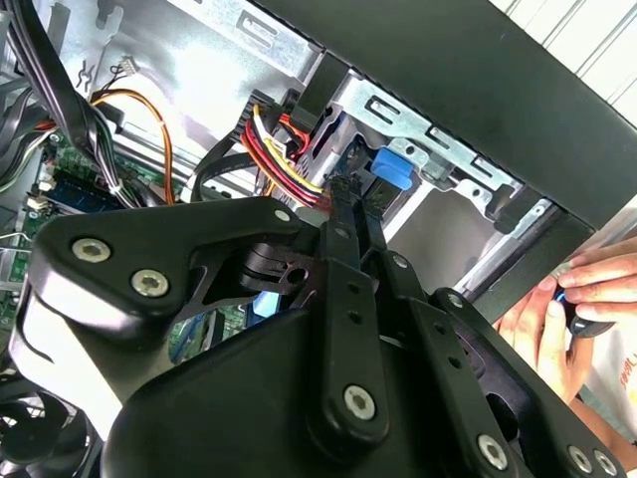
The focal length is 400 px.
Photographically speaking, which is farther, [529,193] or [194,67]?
[194,67]

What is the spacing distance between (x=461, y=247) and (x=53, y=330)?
192 mm

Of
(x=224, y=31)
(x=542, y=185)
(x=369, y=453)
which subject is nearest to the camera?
(x=369, y=453)

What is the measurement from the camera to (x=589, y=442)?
8.4 centimetres

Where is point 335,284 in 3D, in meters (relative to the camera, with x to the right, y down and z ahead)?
(0.004, 0.011, 0.089)

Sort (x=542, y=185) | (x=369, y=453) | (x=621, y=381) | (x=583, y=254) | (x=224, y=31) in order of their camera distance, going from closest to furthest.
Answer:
(x=369, y=453), (x=224, y=31), (x=542, y=185), (x=583, y=254), (x=621, y=381)

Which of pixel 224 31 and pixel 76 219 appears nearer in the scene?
pixel 76 219

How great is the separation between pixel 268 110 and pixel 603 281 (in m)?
0.35

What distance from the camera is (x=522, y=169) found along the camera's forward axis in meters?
0.14

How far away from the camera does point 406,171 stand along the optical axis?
154 millimetres

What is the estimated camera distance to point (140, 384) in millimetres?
65

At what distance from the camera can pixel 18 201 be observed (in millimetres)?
314

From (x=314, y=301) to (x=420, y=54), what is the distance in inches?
3.29

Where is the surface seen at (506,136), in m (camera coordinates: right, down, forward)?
(0.066, -0.035, 0.136)

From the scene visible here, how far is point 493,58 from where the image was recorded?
12.2 cm

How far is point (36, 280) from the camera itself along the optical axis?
6.6 centimetres

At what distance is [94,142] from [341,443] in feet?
0.70

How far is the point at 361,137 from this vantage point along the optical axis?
0.528 ft

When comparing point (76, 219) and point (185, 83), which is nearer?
point (76, 219)

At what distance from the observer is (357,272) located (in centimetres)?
9.8

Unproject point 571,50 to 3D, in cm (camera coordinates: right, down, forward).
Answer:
(18.7, -13.7, 28.6)

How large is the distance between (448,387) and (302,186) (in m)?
0.10

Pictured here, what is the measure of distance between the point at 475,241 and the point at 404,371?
138mm
